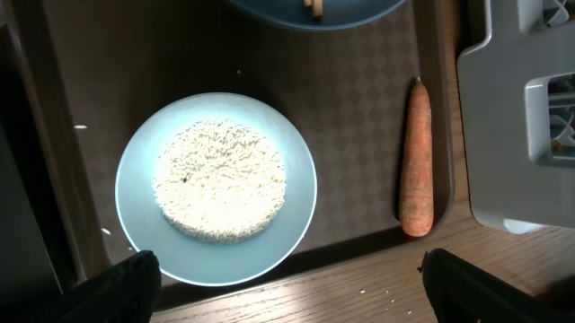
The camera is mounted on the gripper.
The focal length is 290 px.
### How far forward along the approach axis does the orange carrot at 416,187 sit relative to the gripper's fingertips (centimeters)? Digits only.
13.2

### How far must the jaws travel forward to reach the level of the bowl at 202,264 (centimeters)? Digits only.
7.2

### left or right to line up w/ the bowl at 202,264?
left

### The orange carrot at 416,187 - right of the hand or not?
yes

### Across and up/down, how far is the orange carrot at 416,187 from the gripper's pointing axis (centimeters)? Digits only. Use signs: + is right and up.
[10.3, -5.1]

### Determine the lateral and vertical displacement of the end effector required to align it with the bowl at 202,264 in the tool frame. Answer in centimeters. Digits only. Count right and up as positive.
[-5.7, -7.3]

